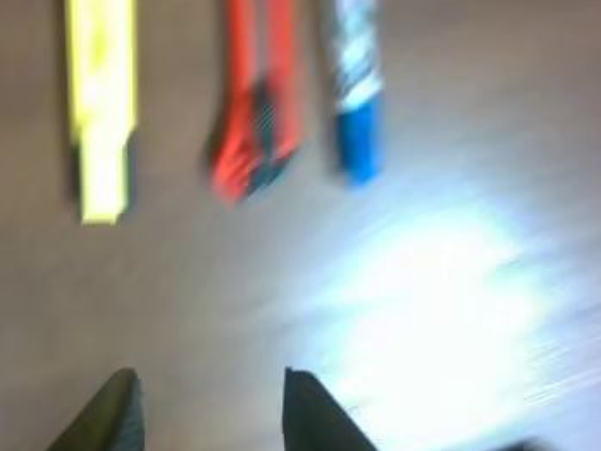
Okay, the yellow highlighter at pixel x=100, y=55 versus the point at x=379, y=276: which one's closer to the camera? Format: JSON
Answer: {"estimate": "yellow highlighter at pixel x=100, y=55"}
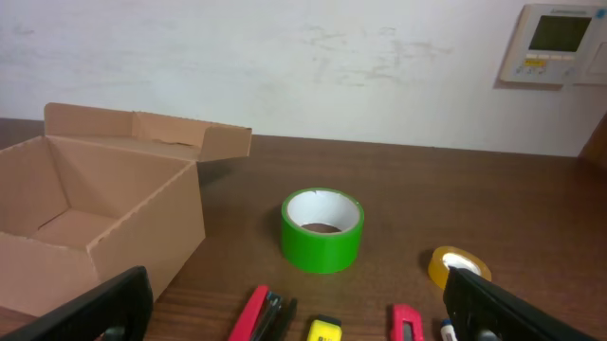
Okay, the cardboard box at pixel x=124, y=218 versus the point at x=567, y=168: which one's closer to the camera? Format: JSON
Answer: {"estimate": "cardboard box at pixel x=124, y=218"}
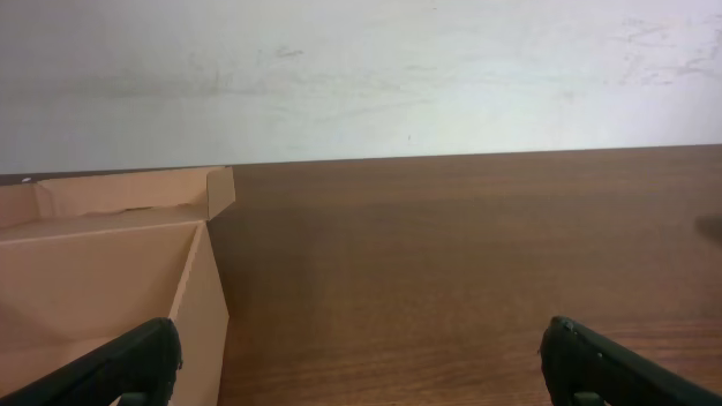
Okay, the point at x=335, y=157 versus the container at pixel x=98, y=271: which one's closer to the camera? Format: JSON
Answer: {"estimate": "container at pixel x=98, y=271"}
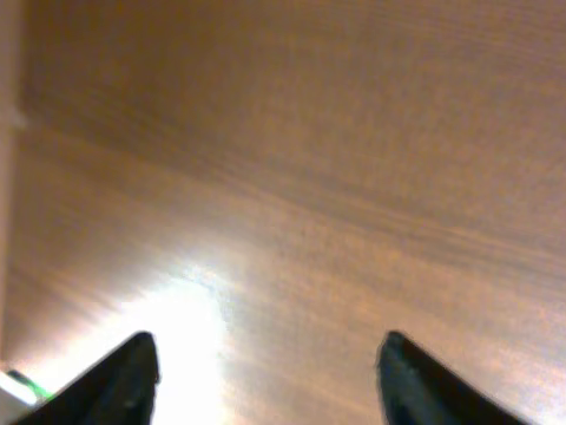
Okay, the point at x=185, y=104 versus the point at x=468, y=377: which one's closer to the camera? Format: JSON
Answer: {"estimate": "point at x=468, y=377"}
